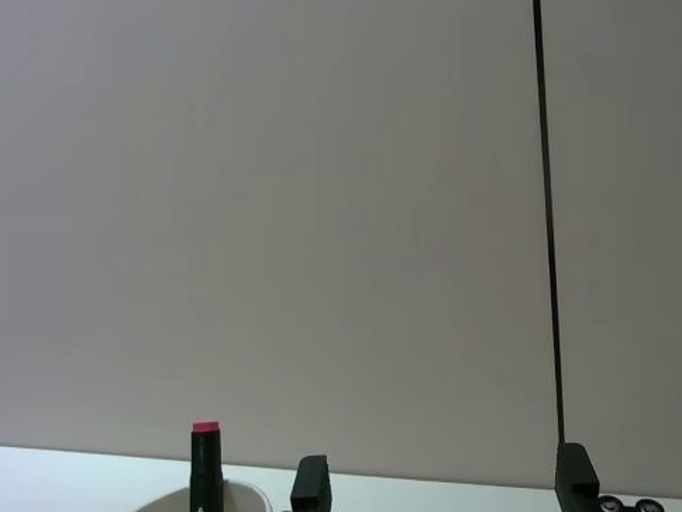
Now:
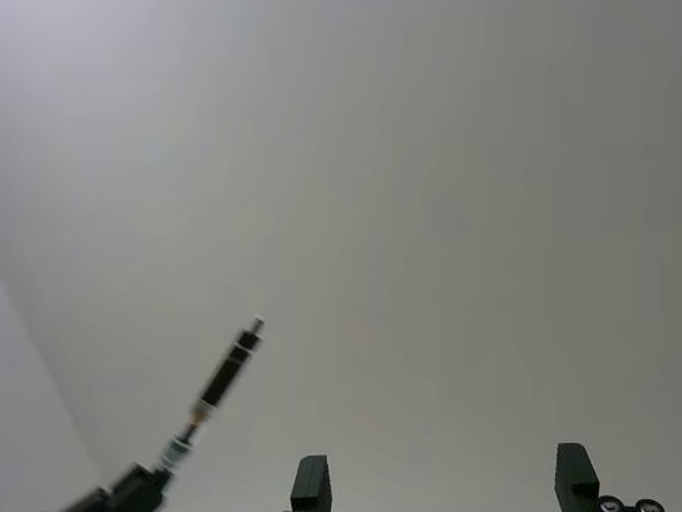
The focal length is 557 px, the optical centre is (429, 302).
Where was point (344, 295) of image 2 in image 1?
[113, 164]
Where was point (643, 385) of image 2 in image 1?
[393, 280]
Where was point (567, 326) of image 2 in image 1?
[333, 219]
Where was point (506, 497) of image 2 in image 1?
[264, 385]
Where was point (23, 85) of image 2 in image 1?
out of view
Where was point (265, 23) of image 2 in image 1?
out of view
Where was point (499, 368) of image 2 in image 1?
[268, 256]
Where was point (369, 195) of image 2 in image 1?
[151, 57]
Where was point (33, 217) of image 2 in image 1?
out of view
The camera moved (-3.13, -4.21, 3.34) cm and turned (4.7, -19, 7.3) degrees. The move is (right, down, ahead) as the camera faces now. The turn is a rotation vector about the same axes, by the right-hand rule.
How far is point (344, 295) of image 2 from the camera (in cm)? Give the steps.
Match in image 1: (113, 164)
Lens distortion: small
Corrected for the turn = (113, 164) rotated by (-4.7, 19, -7.3) degrees = (317, 250)
Shift in y = 250 − 295 = -45 px
Pixels from centre = 250 − 302 = -52 px
Depth = (focal length × move down − pixels from centre × move ahead) ÷ shift = (557 × (-4.21) − (-52) × 3.34) ÷ (-45) = (-2344.97 − (-173.68)) ÷ (-45) = -2171.29 ÷ (-45) = 48.3 cm
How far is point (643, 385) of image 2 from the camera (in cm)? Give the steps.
Match in image 1: (393, 280)
Lens distortion: small
Corrected for the turn = (393, 280) rotated by (-4.7, 19, -7.3) degrees = (581, 319)
Shift in y = 319 − 385 = -66 px
Pixels from centre = 319 − 302 = 17 px
Depth = (focal length × move down − pixels from centre × move ahead) ÷ shift = (557 × (-4.21) − 17 × 3.34) ÷ (-66) = (-2344.97 − 56.78) ÷ (-66) = -2401.75 ÷ (-66) = 36.4 cm
